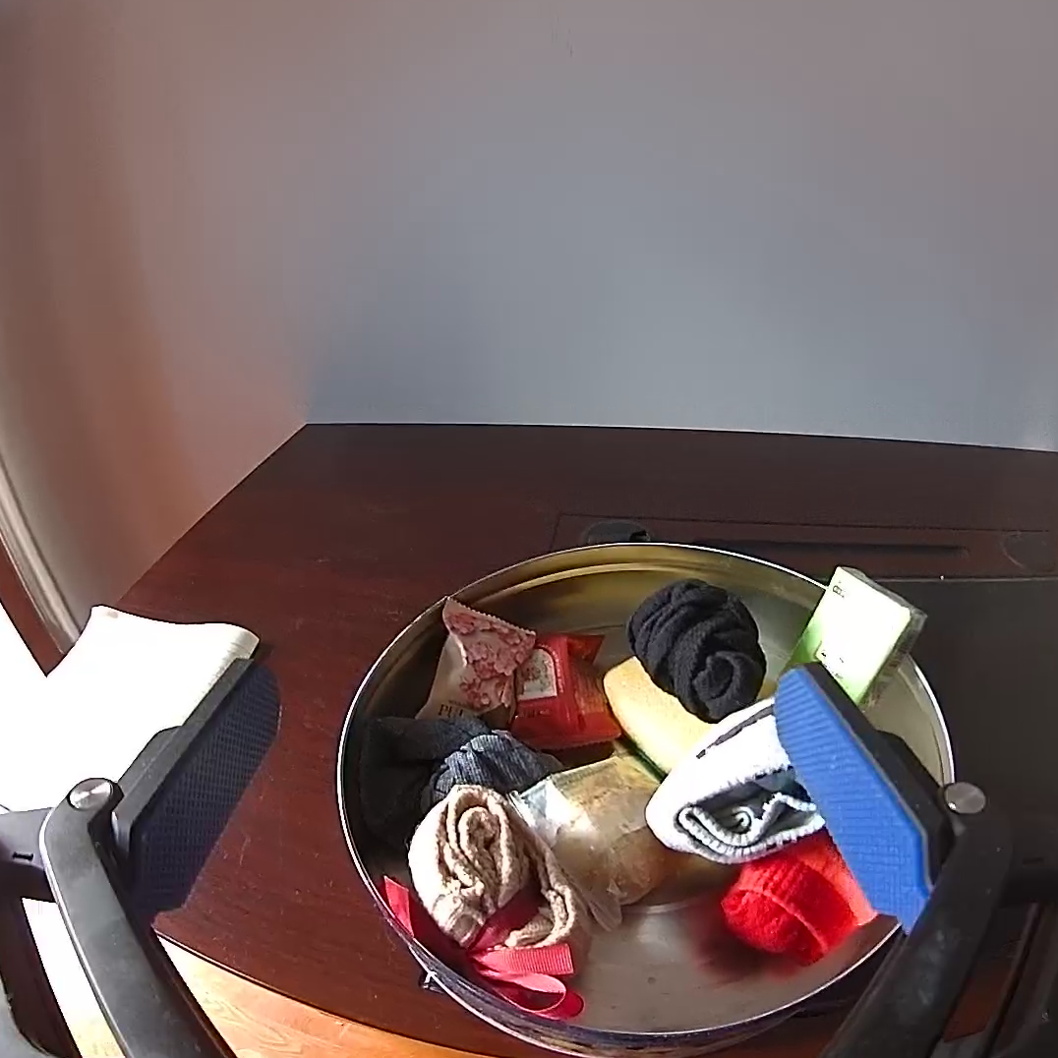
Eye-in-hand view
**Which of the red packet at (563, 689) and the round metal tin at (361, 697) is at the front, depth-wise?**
round metal tin

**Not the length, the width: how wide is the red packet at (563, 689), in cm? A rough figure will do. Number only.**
5

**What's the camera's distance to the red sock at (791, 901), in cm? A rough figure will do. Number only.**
15

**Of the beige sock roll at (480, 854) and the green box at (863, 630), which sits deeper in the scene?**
green box

